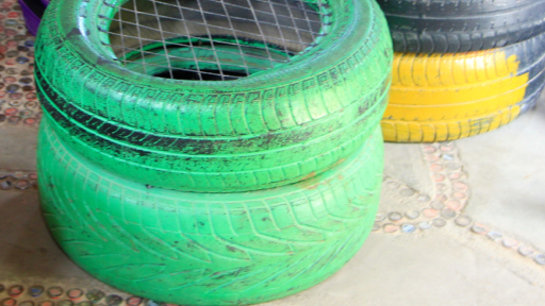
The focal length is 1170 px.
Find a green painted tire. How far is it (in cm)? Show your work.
Pixel: (215, 113)
Edges: (36, 74), (387, 71)
Apparent size = sqrt((387 - 36)^2 + (74 - 71)^2) = 351 px
True size: about 54.1 cm
Distance = focal length * true size / apparent size = 1170 * 54.1 / 351 = 180.3 cm
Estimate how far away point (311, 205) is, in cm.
182.8
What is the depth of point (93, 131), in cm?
178.3
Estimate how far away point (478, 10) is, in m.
2.099
